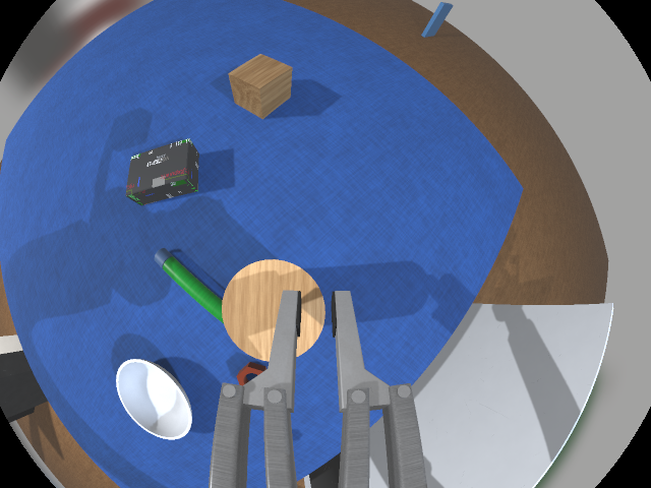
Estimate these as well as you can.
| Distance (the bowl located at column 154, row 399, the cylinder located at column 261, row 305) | 19.8 cm |
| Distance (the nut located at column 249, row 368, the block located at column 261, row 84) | 25.7 cm |
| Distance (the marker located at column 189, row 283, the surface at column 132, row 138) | 21.1 cm |
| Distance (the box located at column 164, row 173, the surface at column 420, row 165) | 27.1 cm |
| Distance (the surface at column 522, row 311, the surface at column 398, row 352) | 54.3 cm |
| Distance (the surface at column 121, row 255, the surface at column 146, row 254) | 3.8 cm |
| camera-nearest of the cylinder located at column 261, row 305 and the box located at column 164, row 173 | The cylinder |
